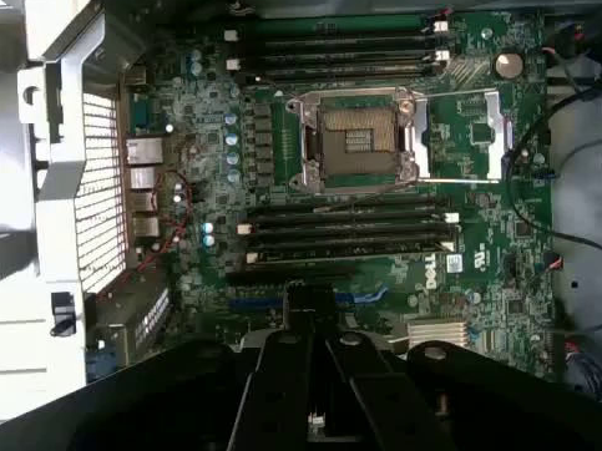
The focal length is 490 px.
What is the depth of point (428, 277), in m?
0.37
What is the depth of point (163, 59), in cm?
35.8
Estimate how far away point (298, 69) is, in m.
0.36
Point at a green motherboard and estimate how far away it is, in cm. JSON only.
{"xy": [426, 253], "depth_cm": 34.4}
